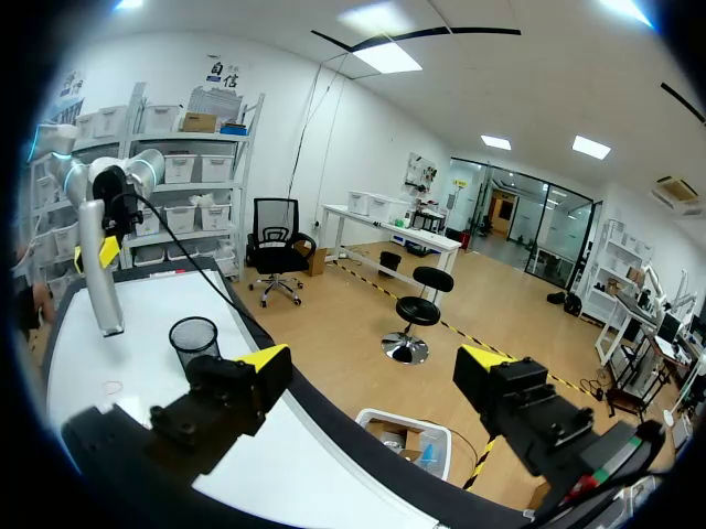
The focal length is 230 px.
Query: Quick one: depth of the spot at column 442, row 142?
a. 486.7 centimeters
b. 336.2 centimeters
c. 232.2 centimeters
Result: a
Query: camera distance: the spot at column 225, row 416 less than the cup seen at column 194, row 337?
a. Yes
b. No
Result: a
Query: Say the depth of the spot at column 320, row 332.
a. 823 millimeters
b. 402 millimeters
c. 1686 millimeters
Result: c
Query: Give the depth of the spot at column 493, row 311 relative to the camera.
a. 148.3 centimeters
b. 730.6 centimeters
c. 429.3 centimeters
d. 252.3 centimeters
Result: d
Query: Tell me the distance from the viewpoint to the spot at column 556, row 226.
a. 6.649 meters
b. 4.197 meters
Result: b
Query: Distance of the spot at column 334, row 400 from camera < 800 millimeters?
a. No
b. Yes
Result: a
